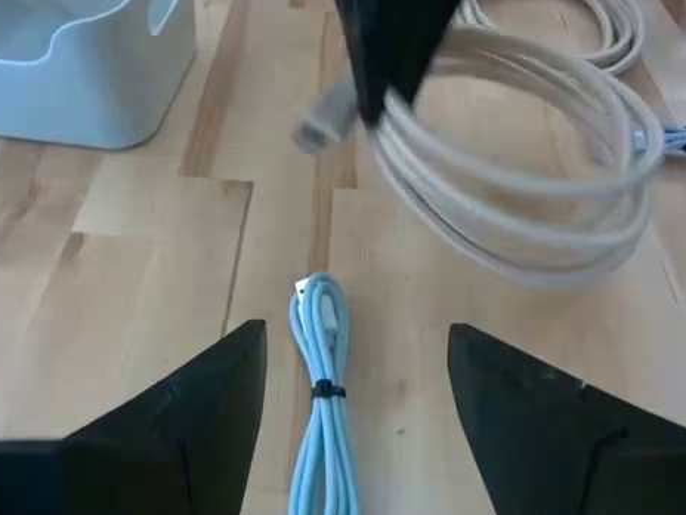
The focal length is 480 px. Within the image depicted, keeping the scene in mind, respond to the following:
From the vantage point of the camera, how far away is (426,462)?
195mm

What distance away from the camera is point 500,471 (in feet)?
0.28

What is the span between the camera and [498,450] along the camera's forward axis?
0.276 ft

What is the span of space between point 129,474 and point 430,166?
0.480 ft

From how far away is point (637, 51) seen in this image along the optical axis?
0.34 meters

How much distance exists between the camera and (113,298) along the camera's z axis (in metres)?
0.22

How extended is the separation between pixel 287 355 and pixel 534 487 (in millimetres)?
149

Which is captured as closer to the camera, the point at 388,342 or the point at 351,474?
the point at 351,474

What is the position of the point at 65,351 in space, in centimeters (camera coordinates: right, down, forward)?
(-12.3, 4.2, 20.4)

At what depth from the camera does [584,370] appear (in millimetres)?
223

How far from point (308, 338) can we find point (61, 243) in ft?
0.45

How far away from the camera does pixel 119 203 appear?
0.25m

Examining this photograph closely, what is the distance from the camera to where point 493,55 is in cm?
20.5

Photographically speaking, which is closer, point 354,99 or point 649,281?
point 354,99

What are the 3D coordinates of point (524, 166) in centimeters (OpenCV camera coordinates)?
(10.7, -5.4, 29.1)

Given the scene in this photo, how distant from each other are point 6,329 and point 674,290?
323 mm

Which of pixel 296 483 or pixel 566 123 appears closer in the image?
pixel 296 483
